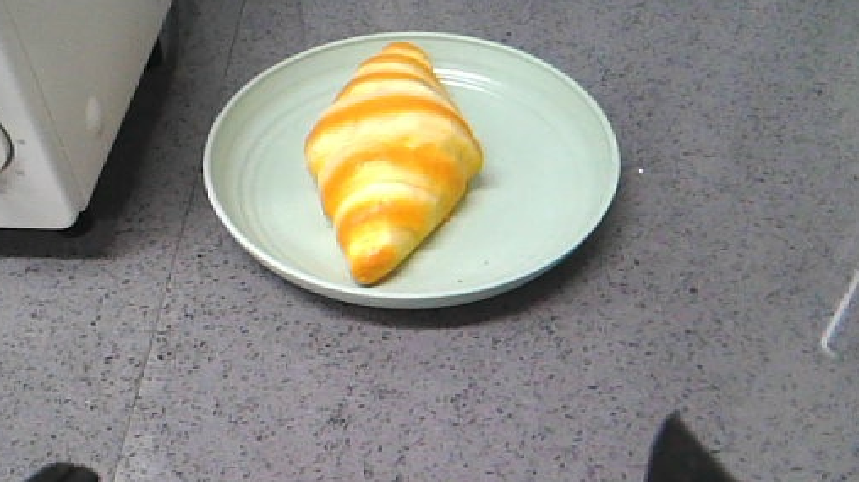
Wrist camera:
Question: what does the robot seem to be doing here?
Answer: it looks like it's either about to pick up the food or has just put it down.

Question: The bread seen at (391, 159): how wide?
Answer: ~3.0 in

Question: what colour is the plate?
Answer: it's a pale green.

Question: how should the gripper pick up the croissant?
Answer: gently, across its middle

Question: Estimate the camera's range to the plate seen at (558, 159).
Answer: ~16.4 in

